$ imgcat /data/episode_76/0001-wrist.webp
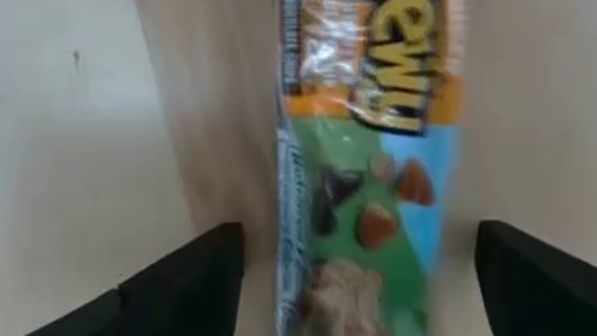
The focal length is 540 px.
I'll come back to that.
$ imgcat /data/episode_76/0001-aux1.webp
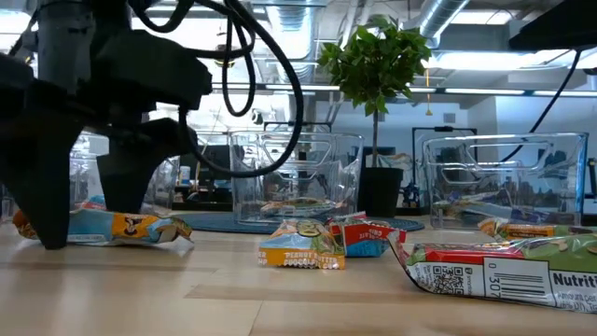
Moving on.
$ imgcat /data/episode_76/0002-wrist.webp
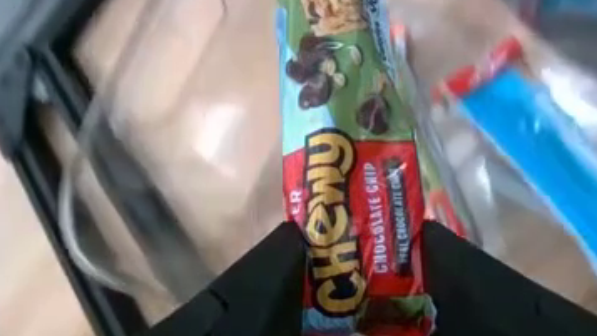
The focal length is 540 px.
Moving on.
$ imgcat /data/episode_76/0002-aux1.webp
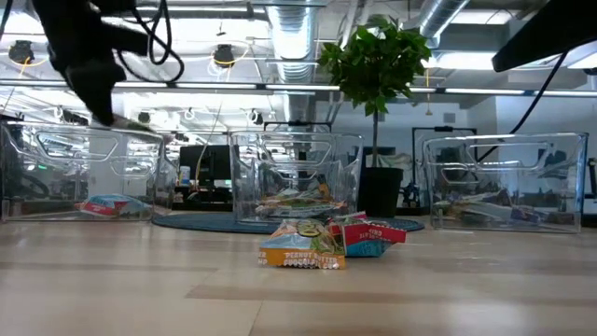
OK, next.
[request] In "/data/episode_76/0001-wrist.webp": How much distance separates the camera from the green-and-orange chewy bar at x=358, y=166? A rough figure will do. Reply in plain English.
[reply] Somewhere near 88 millimetres.
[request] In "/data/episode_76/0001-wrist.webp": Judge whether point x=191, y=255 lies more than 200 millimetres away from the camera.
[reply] No.
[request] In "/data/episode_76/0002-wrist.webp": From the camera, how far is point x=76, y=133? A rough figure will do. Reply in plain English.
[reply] 355 millimetres.
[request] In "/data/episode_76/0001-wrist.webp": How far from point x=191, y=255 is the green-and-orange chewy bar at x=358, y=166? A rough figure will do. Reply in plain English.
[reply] The distance is about 31 millimetres.
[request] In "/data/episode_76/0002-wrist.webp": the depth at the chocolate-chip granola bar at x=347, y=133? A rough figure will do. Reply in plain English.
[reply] About 104 millimetres from the camera.
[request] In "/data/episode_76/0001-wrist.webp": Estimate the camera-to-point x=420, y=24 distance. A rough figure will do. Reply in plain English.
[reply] 84 millimetres or so.
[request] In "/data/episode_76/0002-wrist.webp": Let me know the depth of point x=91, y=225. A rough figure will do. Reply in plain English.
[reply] Its depth is about 330 millimetres.
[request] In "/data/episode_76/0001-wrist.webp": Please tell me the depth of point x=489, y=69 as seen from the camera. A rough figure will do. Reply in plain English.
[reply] The depth is 103 millimetres.
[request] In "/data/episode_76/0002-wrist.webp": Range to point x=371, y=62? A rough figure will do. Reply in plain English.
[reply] Looks like 108 millimetres.
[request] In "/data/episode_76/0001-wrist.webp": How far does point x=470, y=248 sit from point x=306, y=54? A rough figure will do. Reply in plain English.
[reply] ~54 millimetres
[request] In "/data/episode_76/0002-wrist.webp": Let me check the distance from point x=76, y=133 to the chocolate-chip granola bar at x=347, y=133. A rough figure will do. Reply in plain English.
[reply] 295 millimetres
